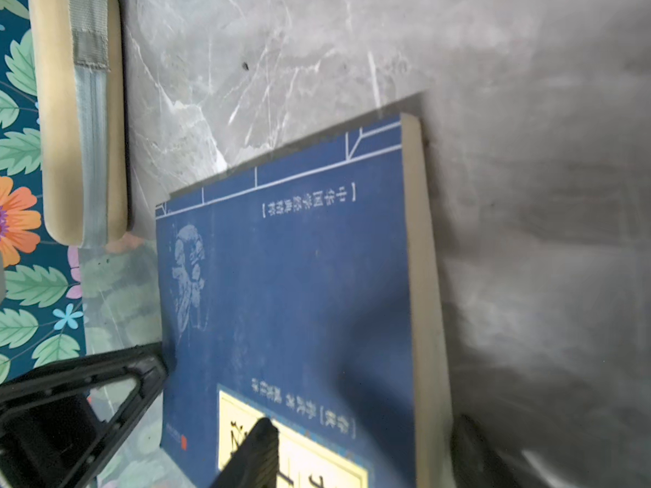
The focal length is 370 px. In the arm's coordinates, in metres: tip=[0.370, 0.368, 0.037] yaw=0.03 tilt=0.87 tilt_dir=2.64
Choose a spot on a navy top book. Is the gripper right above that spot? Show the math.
Navy top book: at (302, 318)
Where the gripper would land: (364, 429)
Gap right in the image ≈ -0.029 m
Gap up in the image ≈ 0.021 m
Image right, in the arm's axes = (cos(yaw), sin(yaw)) = (cos(0.03), sin(0.03)) = (1.000, 0.030)
Image up, in the arm's axes = (-sin(yaw), cos(yaw)) = (-0.030, 1.000)
Move = gap right × image right + gap up × image up = -0.029 × (1.000, 0.030) + 0.021 × (-0.030, 1.000) = (-0.030, 0.020) m
Goal = tip + move = (0.370, 0.368) + (-0.030, 0.020) = (0.340, 0.388) m
Length of the move = √((-0.030)² + 0.020²) = 0.036 m
Lined up (within 0.02 m)? 0.036 ≥ 0.02, so no
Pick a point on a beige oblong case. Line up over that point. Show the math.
Beige oblong case: at (49, 5)
Where the gripper would land: (364, 429)
Gap right in the image ≈ -0.242 m
Gap up in the image ≈ 0.169 m
Image right, in the arm's axes = (cos(yaw), sin(yaw)) = (cos(0.03), sin(0.03)) = (1.000, 0.030)
Image up, in the arm's axes = (-sin(yaw), cos(yaw)) = (-0.030, 1.000)
Move = gap right × image right + gap up × image up = -0.242 × (1.000, 0.030) + 0.169 × (-0.030, 1.000) = (-0.247, 0.162) m
Goal = tip + move = (0.370, 0.368) + (-0.247, 0.162) = (0.123, 0.530) m
Length of the move = √((-0.247)² + 0.162²) = 0.295 m
Lined up already (within 0.02 m)? 0.295 ≥ 0.02, so no
